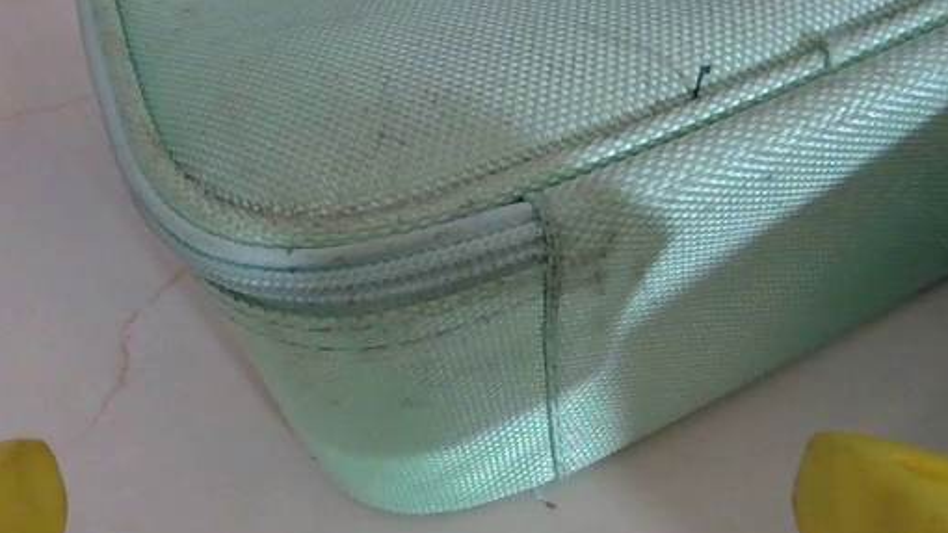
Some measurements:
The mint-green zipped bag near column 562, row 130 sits 0.050 m from the gripper's fingertips.
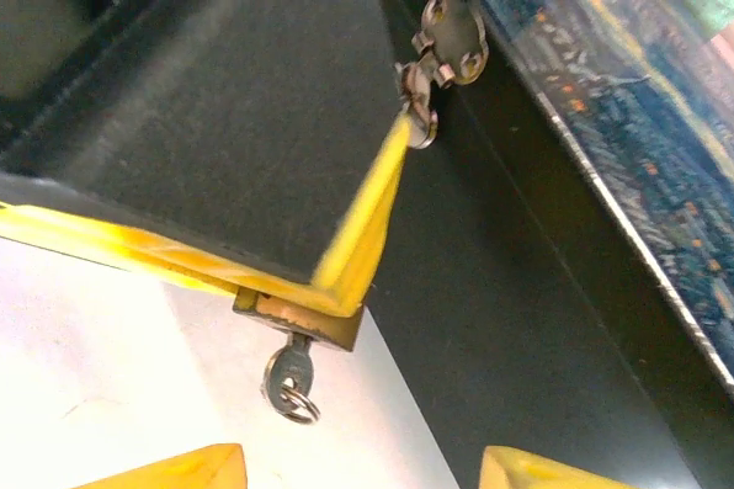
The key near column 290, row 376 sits 0.024 m from the gripper's fingertips.
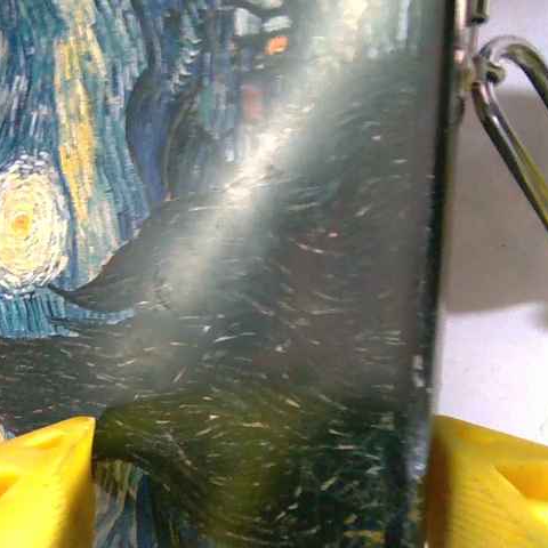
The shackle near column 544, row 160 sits 0.114 m from the gripper's fingertips.
